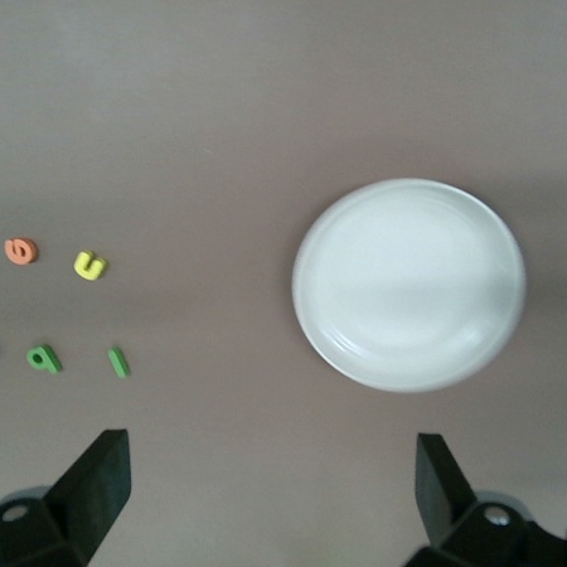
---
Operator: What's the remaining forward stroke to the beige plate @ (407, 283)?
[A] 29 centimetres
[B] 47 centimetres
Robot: A
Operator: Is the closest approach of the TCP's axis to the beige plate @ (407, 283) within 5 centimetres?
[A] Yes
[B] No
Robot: B
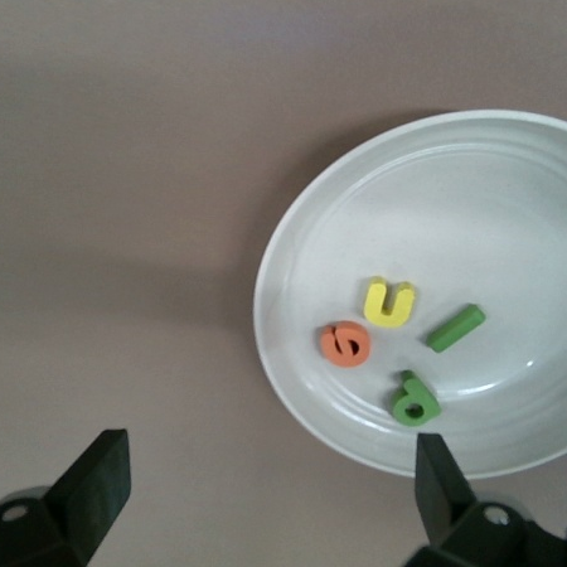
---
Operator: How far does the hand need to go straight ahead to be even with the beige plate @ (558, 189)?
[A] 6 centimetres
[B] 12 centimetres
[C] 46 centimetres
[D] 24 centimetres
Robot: A
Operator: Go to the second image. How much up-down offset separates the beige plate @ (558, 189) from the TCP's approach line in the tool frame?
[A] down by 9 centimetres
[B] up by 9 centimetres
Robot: B
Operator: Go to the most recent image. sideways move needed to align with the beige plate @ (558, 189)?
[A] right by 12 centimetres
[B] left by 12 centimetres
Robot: A
